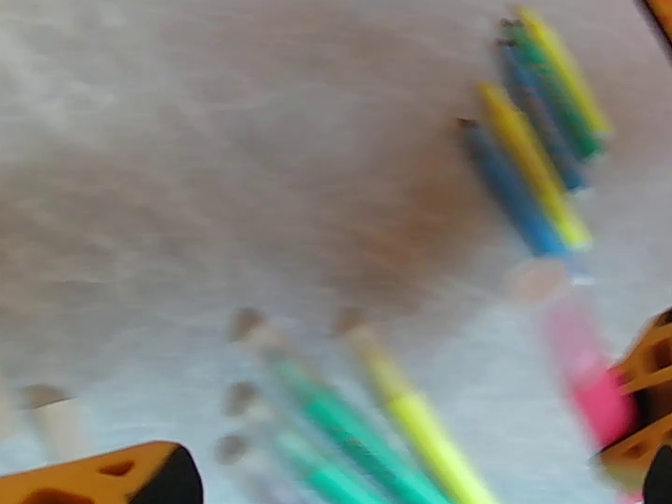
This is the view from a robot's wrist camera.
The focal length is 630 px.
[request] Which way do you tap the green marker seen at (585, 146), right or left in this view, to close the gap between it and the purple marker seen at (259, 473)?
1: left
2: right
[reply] 1
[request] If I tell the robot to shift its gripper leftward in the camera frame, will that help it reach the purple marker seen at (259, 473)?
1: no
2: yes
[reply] 2
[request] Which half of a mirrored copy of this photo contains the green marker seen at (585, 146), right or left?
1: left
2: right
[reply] 1
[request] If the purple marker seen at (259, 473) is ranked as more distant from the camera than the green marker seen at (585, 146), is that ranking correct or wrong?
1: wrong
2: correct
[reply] 1
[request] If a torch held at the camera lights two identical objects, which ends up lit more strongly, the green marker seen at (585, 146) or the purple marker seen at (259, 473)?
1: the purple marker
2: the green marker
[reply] 1
